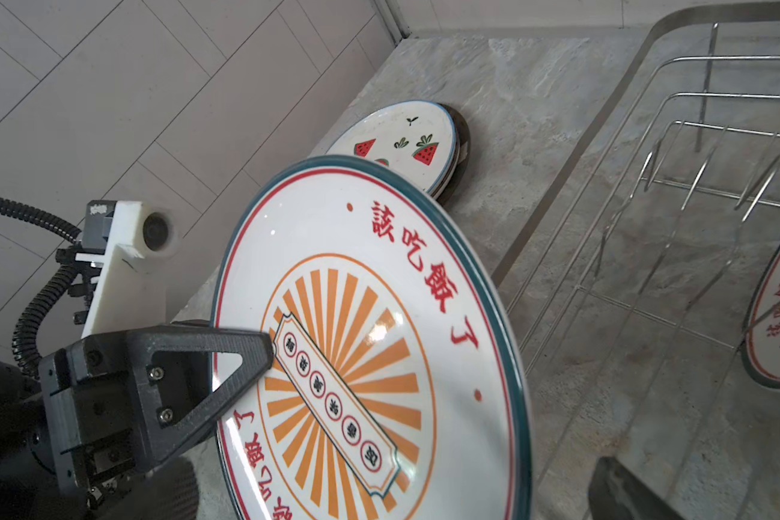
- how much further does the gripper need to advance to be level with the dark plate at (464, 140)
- 41.2 centimetres
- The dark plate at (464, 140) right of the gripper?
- yes
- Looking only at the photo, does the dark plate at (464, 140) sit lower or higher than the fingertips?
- higher
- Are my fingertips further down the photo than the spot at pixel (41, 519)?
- no
